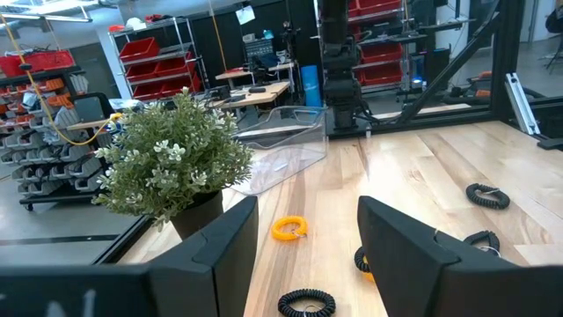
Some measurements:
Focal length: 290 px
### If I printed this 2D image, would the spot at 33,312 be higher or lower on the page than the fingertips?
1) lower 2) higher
1

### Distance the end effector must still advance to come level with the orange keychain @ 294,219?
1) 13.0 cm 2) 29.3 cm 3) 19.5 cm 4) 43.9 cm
2

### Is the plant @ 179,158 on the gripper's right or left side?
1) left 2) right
1

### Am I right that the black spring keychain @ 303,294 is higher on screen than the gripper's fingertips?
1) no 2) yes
1

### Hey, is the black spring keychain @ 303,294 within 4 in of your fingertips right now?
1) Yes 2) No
2

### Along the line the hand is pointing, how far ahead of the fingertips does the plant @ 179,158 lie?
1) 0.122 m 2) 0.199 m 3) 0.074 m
2

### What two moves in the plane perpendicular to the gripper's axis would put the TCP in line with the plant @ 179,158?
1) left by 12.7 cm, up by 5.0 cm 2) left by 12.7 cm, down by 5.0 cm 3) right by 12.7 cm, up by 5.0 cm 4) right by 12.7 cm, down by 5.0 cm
2

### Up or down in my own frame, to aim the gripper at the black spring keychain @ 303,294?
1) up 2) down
2

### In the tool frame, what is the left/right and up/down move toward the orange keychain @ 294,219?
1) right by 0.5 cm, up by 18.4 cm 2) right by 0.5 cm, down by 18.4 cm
2

